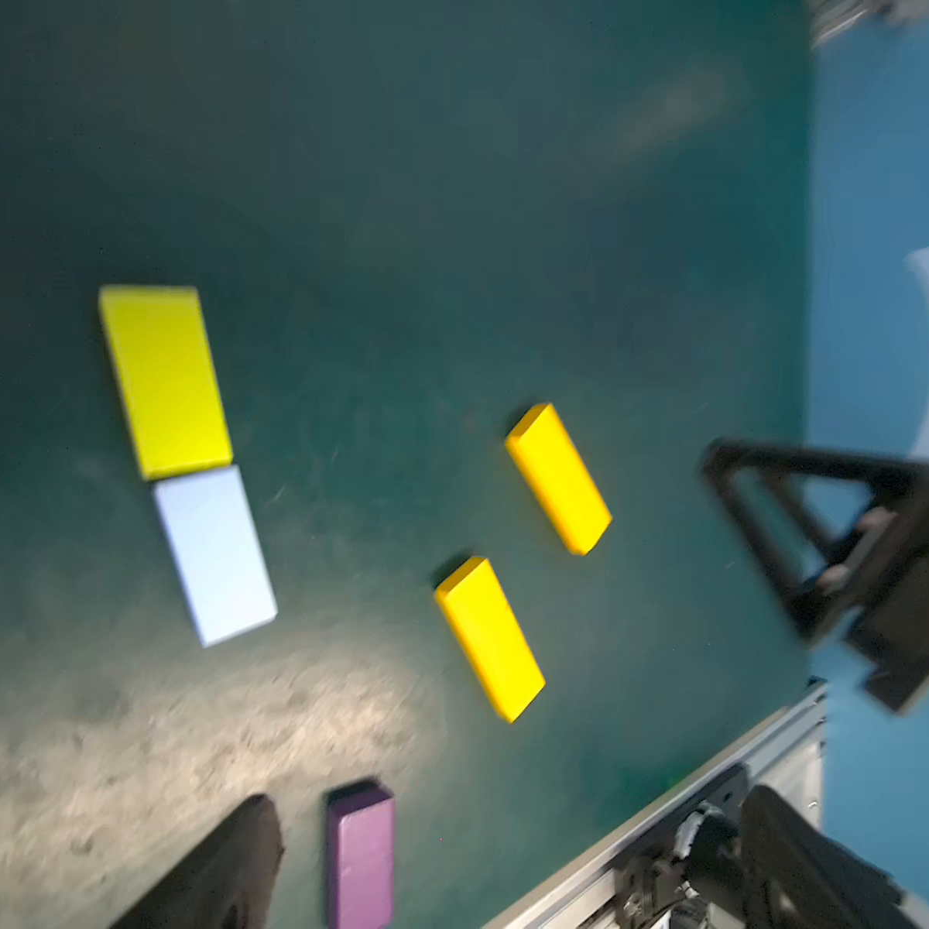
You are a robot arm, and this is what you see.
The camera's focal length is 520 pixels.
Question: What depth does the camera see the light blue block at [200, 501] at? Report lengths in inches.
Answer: 7.6 in

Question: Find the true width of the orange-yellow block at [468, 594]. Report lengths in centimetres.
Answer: 3.4 cm

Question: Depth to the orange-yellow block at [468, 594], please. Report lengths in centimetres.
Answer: 27.9 cm

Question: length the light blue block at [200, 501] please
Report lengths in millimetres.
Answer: 61 mm

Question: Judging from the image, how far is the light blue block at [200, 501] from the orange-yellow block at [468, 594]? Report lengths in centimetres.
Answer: 13.5 cm

